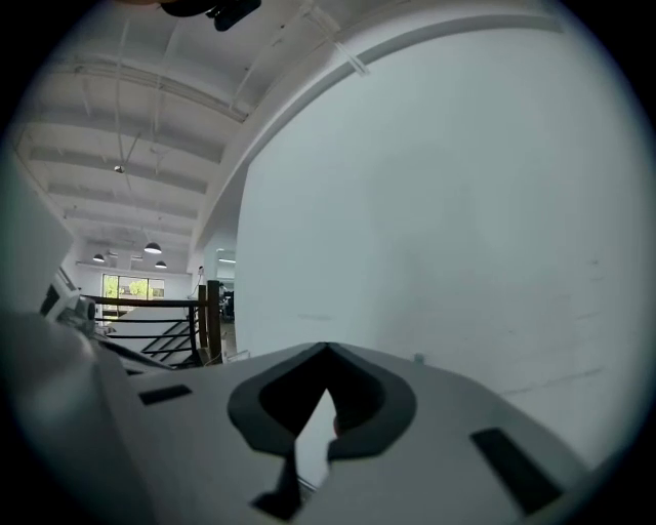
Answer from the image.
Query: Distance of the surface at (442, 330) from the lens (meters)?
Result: ~0.229m
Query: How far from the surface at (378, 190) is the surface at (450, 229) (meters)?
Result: ~0.183m
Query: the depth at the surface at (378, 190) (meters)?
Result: ~0.338m
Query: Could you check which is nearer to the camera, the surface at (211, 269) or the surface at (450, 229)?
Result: the surface at (450, 229)
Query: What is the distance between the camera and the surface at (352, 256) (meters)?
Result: ~0.369m
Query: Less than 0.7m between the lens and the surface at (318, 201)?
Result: yes
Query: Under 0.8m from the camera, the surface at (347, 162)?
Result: yes
